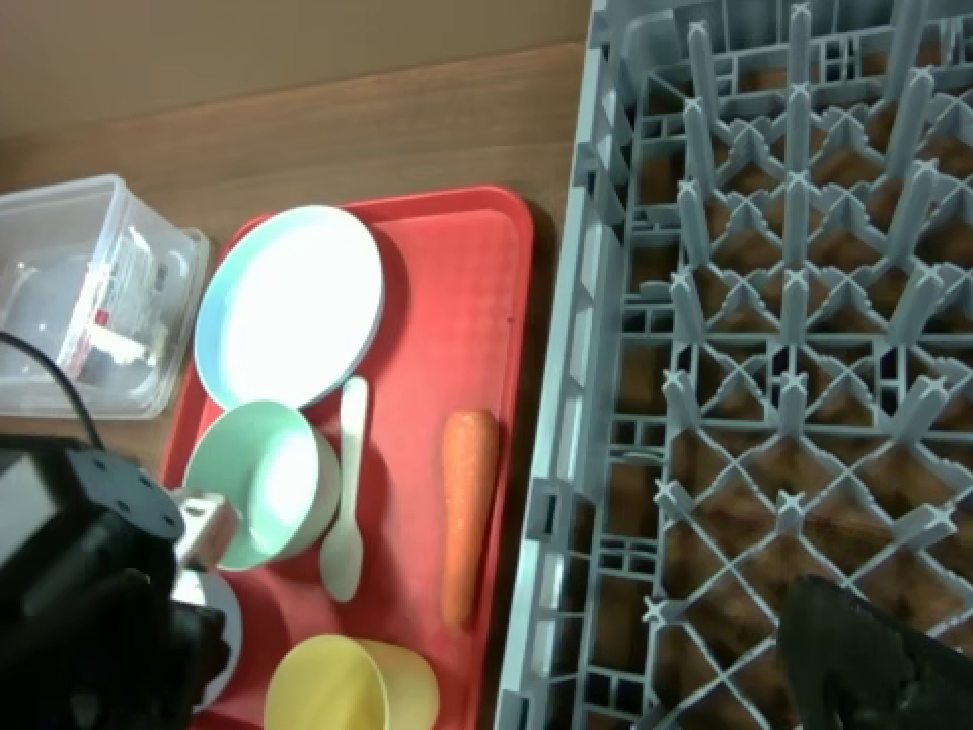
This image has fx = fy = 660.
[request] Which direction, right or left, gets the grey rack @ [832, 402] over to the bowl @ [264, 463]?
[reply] Left
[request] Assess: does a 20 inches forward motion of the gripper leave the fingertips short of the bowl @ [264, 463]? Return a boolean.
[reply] False
